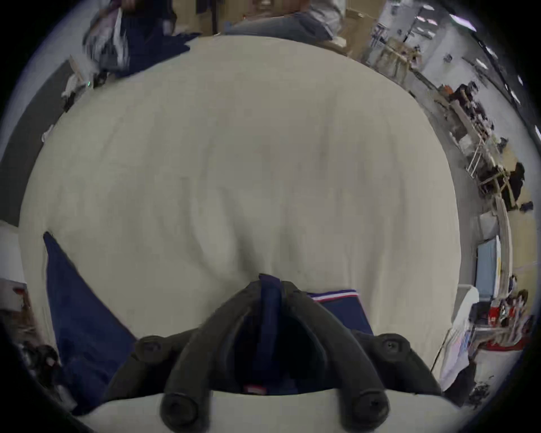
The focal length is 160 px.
- point (359, 266) vs point (163, 120) nearer camera: Point (359, 266).
- point (140, 268) z distance from camera: 12cm.
- Distance (point (335, 100), point (356, 128)): 7cm.
- closer to camera (point (215, 123) vs point (335, 100)): Point (215, 123).
- camera-to-point (272, 117) distance: 17cm.
